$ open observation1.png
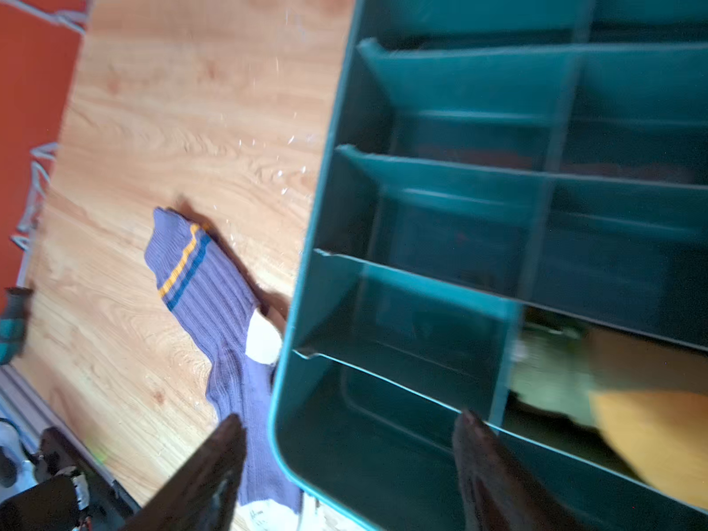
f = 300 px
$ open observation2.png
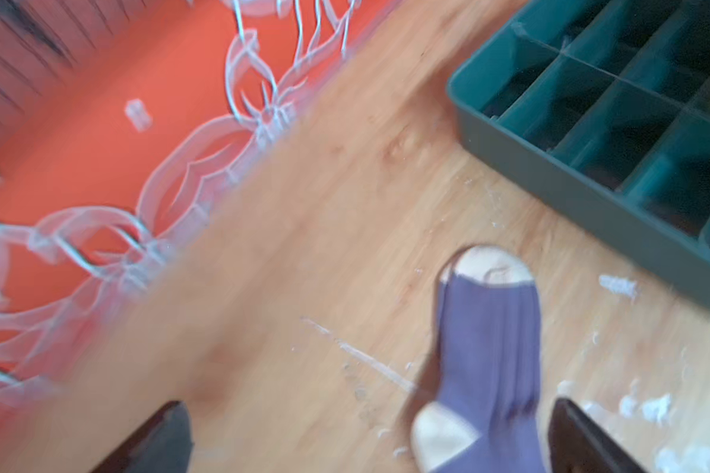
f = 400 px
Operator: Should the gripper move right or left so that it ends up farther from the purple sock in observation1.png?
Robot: Right
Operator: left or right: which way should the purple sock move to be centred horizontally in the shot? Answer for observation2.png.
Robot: Left
